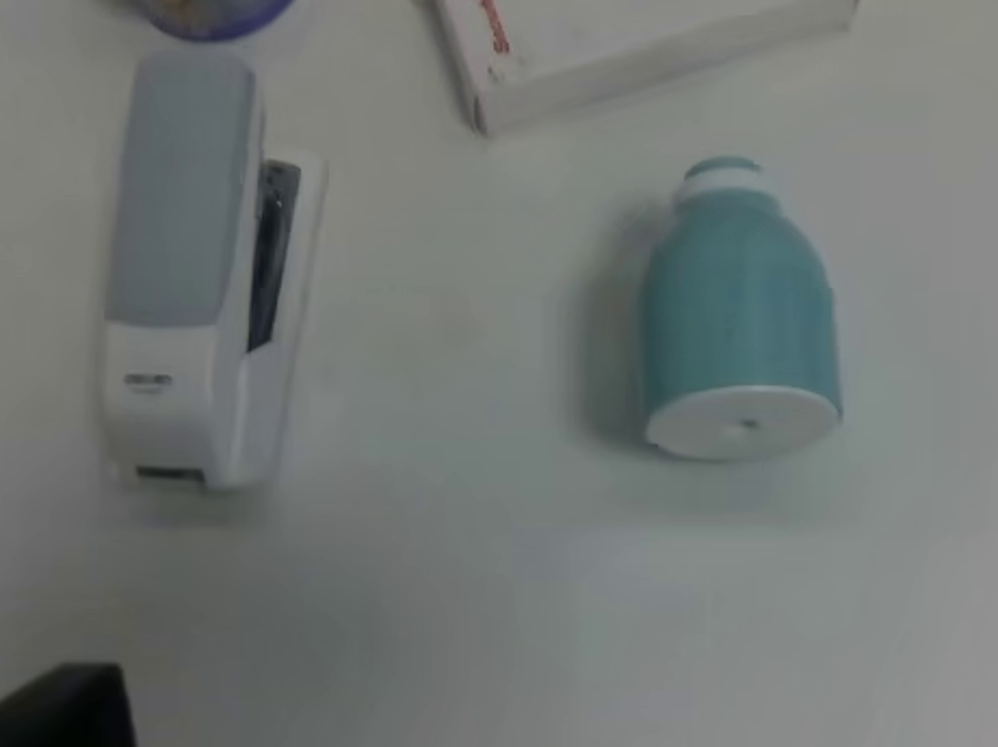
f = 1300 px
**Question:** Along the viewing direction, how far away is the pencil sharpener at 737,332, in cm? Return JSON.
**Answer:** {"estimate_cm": 37}

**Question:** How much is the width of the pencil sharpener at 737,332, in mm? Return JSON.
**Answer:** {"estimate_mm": 58}

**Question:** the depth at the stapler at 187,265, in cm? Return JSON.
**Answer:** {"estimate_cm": 40}

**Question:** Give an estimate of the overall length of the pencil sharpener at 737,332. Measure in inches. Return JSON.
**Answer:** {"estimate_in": 4}

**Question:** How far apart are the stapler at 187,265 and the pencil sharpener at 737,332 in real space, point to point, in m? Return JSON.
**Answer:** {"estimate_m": 0.17}

